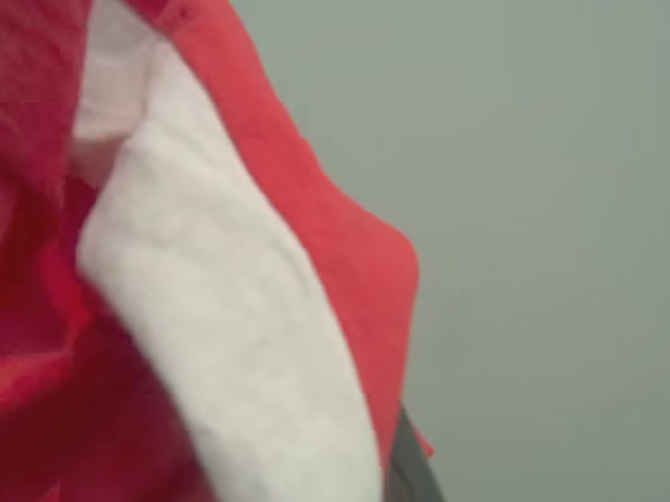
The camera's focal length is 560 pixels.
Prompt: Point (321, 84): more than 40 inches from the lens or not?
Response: no

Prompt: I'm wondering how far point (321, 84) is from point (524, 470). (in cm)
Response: About 44.3 centimeters, straight-line.

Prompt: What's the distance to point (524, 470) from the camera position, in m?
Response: 0.575 meters from the camera.

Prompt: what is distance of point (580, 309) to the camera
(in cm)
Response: About 53.1 centimeters from the camera.

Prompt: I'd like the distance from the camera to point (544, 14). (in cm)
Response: Its depth is about 48.3 centimeters.

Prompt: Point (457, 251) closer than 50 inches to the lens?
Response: yes

